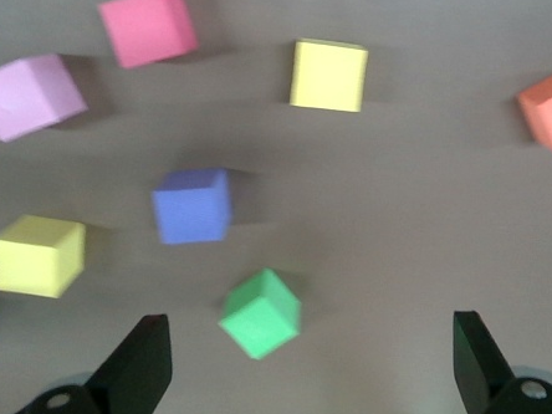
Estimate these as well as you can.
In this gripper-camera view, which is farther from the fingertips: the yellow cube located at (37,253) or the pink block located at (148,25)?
the yellow cube
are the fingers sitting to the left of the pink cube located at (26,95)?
nope
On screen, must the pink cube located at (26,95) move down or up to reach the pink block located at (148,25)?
up
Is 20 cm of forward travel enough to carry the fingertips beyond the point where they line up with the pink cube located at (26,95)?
nope
